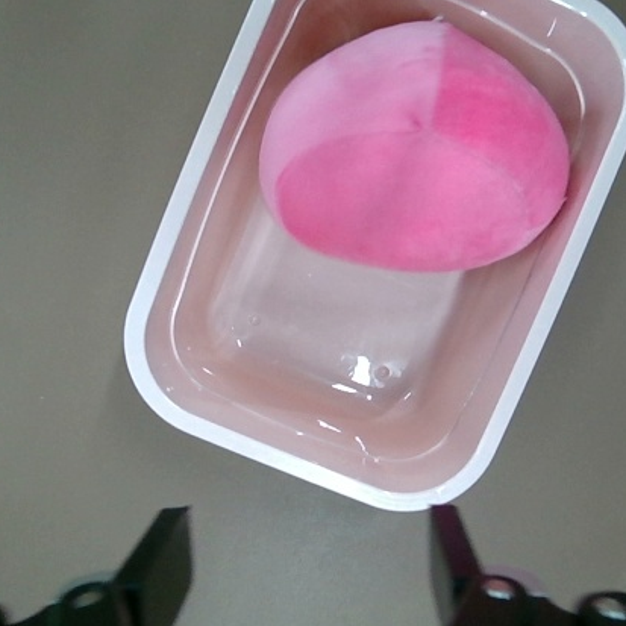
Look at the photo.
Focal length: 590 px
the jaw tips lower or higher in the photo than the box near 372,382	lower
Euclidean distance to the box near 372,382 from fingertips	31 cm
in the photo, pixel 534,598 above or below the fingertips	below
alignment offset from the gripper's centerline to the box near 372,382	3 cm to the right and 3 cm down
